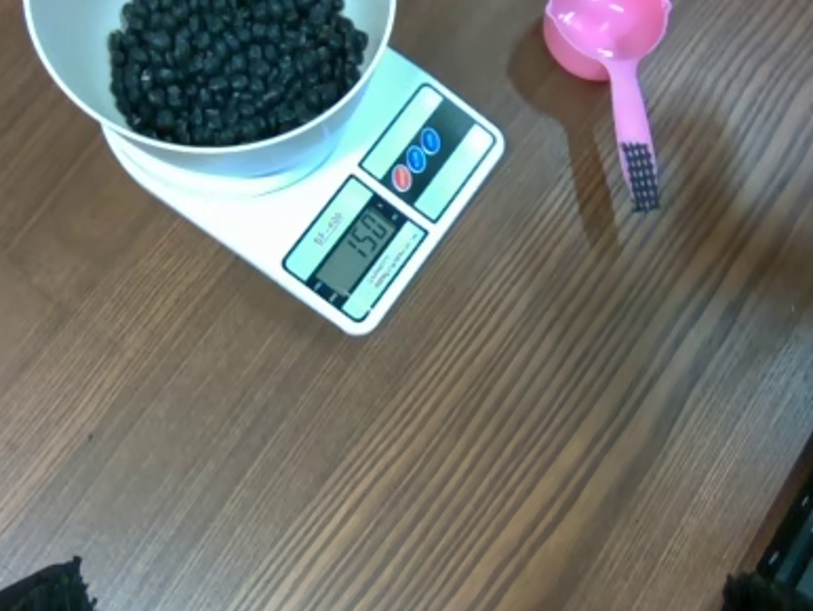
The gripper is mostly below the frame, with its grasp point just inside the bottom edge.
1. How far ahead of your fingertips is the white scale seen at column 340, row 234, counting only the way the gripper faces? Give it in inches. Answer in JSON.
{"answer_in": 11.9}
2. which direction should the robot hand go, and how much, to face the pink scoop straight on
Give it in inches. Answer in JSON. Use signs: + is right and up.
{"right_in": 4.5, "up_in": 3.2}
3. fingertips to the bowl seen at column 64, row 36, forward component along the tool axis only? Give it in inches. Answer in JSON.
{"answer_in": 11.1}
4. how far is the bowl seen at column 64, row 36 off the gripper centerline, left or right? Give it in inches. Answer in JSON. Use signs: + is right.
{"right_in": -6.6}
